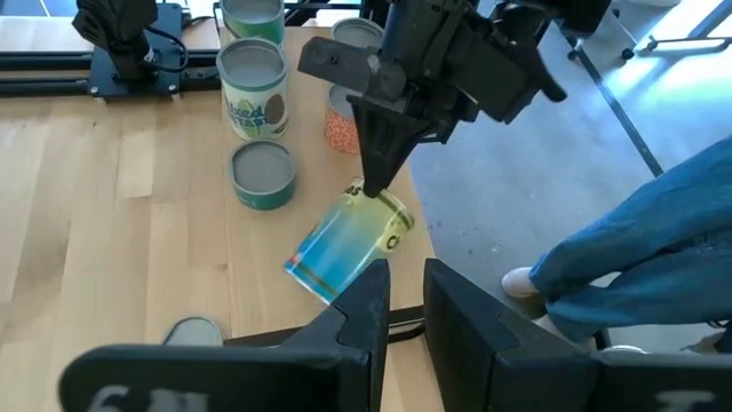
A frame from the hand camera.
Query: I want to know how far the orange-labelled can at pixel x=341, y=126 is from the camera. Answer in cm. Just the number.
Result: 38.4
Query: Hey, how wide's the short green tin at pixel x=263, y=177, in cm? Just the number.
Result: 6.0
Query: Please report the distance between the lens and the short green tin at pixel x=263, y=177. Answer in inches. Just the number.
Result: 14.1
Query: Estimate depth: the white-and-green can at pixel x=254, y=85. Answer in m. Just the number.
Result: 0.335
